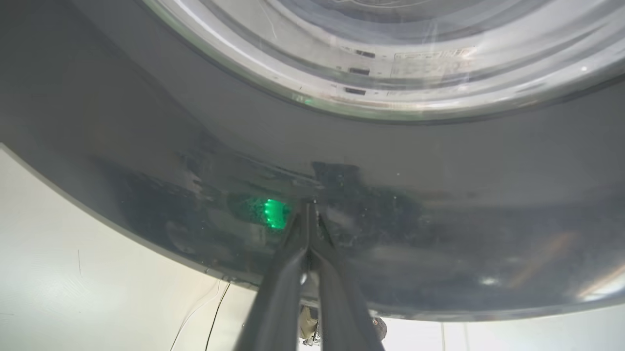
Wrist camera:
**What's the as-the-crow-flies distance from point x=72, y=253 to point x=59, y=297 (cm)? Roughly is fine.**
7cm.

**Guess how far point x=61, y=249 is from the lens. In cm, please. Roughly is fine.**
37cm.

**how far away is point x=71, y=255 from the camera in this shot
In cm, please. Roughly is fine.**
39cm.

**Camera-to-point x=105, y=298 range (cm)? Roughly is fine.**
42cm.

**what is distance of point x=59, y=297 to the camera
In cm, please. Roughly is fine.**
38cm.

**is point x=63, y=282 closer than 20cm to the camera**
No.

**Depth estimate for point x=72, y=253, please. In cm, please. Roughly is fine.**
39cm.

